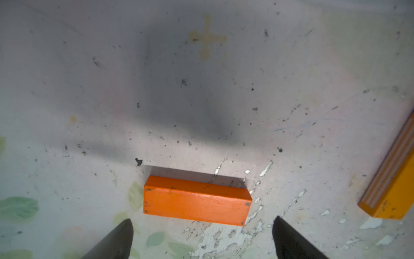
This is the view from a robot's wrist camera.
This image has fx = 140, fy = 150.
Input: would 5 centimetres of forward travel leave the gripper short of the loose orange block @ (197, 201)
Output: Nope
